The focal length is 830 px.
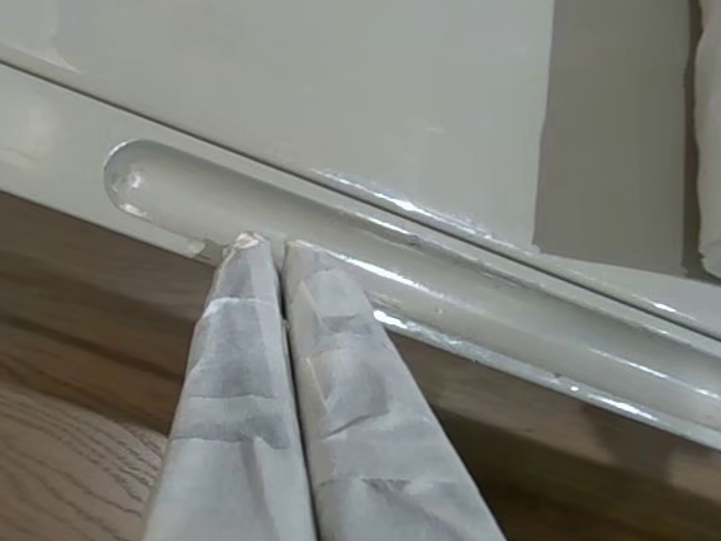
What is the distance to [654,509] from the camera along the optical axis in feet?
2.779

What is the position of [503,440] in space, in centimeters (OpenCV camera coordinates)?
(12.9, 16.0, 79.9)

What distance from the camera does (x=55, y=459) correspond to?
2.159 ft

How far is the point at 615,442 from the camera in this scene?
0.837 m

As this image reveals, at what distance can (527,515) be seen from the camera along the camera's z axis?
802 millimetres

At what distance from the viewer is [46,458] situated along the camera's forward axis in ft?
2.151

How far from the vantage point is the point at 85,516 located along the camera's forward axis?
0.661 m

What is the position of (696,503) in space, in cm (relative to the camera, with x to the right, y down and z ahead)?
(32.0, 22.9, 86.1)

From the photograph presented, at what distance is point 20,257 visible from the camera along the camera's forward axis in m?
0.671

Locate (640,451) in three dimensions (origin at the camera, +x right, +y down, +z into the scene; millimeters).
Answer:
(263, 176, 846)

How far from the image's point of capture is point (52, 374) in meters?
0.666

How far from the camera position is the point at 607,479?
0.833 metres
